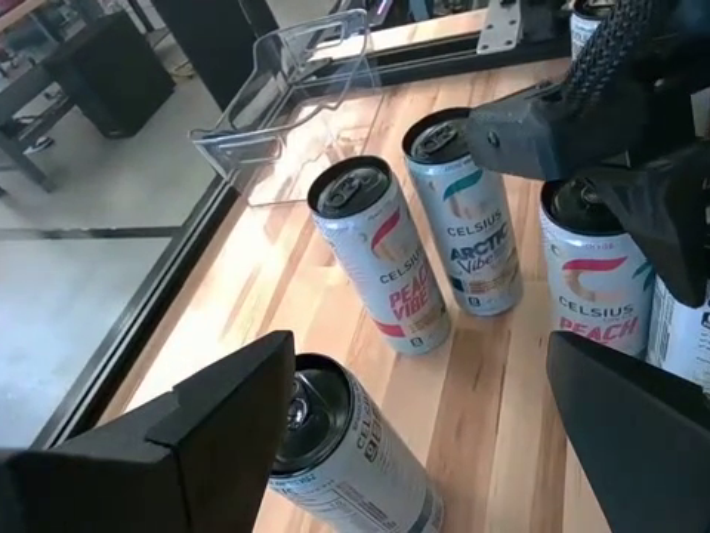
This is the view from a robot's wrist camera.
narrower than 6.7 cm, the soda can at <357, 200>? Yes
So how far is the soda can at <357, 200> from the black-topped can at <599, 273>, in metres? About 0.14 m
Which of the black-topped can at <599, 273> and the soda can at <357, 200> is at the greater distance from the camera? The soda can
